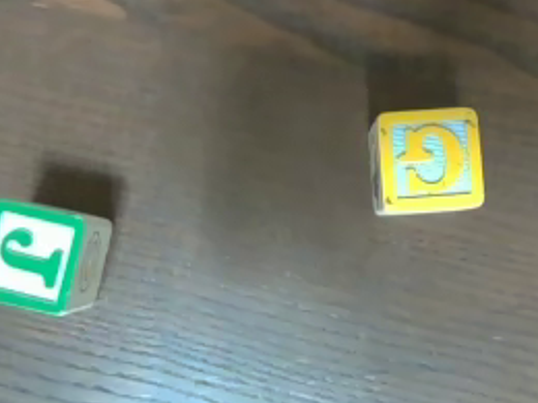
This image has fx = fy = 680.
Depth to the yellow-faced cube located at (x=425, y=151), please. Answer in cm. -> The depth of the yellow-faced cube located at (x=425, y=151) is 20 cm.
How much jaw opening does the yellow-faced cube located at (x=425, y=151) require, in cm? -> Width-wise, the yellow-faced cube located at (x=425, y=151) comes in at 3 cm.
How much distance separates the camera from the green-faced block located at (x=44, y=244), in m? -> In this image, the depth of the green-faced block located at (x=44, y=244) is roughly 0.20 m.
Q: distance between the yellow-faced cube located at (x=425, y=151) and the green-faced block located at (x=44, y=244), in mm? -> The vector from the yellow-faced cube located at (x=425, y=151) to the green-faced block located at (x=44, y=244) has a length of 118 mm.
